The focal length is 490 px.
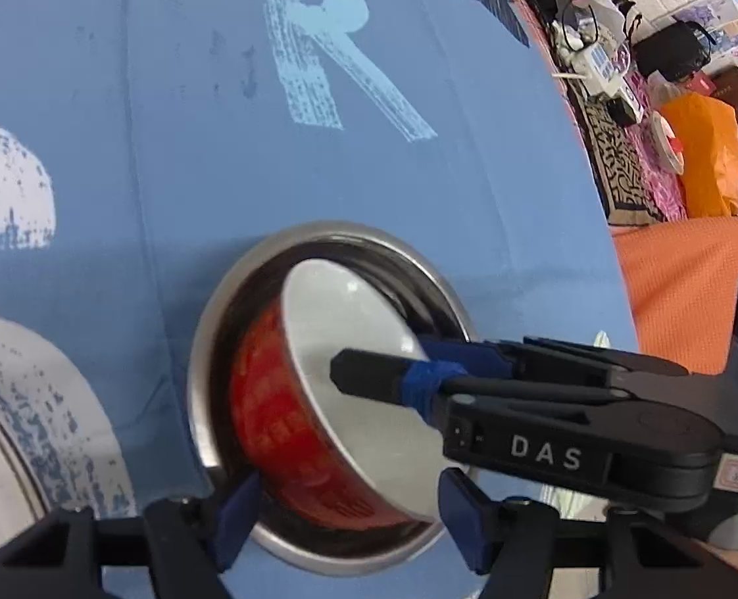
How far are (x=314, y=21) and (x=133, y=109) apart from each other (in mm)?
153

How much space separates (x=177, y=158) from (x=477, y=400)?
17.9 cm

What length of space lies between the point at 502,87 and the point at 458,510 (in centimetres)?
41.3

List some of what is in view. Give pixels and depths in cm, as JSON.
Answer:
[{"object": "steel bowl", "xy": [225, 342], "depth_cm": 17.0}, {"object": "red bowl", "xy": [277, 415], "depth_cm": 14.6}, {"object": "red-and-white bowl", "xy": [342, 402], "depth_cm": 18.9}]

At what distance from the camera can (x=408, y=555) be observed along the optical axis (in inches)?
7.01

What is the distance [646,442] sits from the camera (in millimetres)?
113

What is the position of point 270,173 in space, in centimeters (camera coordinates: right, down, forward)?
(-5.1, -6.7, 25.0)

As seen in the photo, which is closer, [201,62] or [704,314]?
[201,62]

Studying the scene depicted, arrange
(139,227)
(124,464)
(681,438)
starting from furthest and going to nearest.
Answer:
(139,227) → (124,464) → (681,438)

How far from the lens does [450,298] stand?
0.784 feet

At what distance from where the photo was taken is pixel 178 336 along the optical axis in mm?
202

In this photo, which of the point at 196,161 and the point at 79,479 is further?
the point at 196,161

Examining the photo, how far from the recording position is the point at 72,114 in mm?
192

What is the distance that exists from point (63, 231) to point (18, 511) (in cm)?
11.7

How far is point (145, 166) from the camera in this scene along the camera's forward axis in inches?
8.28

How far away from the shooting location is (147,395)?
18.7cm

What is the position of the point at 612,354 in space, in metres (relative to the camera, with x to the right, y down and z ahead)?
(0.121, 0.024, 0.221)

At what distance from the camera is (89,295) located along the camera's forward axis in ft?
0.598
